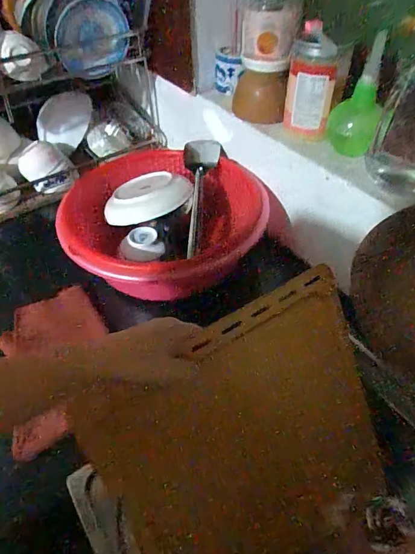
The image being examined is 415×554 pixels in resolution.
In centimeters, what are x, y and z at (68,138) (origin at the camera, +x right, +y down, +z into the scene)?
(-34.8, -34.6, 94.6)

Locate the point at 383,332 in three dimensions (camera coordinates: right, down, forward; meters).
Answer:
(0.242, 0.077, 0.519)

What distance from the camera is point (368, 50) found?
0.534m

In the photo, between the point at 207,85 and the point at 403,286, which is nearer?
the point at 403,286

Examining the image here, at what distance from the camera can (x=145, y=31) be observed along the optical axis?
0.789 m

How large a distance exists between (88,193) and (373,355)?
595 millimetres

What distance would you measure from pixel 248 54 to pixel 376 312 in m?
0.477

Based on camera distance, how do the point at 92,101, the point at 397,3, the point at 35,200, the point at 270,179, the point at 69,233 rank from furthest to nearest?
the point at 92,101 > the point at 35,200 > the point at 270,179 > the point at 69,233 > the point at 397,3

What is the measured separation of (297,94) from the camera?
0.611 metres

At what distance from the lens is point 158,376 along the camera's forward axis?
0.535 meters

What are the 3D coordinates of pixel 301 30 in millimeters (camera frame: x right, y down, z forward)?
(150, -393, 603)

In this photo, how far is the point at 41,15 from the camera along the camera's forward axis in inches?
27.28

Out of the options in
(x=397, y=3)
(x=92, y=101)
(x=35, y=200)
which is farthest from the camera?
(x=92, y=101)

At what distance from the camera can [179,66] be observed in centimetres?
95.5

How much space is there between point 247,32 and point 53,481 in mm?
730

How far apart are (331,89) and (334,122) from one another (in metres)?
0.048

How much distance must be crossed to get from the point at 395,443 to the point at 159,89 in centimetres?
84.6

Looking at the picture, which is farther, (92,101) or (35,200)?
(92,101)

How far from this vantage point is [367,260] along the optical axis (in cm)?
52.2

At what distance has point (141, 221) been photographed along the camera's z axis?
69.8 centimetres

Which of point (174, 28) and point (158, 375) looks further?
point (174, 28)

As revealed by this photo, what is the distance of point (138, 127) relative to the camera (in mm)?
1008

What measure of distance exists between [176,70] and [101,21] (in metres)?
0.274
